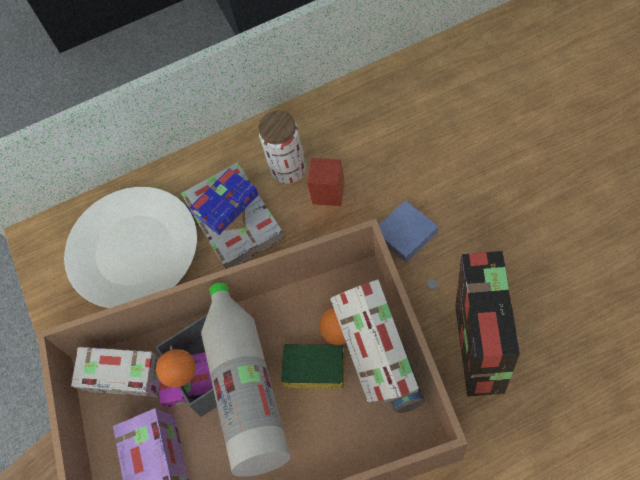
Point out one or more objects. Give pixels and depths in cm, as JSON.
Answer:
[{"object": "box", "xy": [374, 342], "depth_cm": 117.0}]

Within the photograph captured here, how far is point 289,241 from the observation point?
1.437 metres

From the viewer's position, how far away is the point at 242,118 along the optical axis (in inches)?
61.69

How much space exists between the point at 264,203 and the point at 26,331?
3.616ft

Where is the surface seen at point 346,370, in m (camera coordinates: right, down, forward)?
(0.045, 0.223, 1.309)

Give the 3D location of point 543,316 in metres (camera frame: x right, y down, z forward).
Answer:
(0.384, 0.132, 1.316)

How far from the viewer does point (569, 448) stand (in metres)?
1.215

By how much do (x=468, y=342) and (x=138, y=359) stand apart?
1.747 feet

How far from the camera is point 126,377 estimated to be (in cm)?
124.7

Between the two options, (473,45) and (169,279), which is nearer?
(169,279)

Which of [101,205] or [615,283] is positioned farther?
[101,205]

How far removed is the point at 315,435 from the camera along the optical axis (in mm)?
1266

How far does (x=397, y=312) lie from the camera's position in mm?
1346

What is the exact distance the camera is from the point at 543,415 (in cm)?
124.2

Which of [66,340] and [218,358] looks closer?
[218,358]

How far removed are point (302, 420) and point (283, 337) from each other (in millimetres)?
152

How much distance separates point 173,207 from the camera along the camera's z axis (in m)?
1.480

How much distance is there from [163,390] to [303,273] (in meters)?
0.315
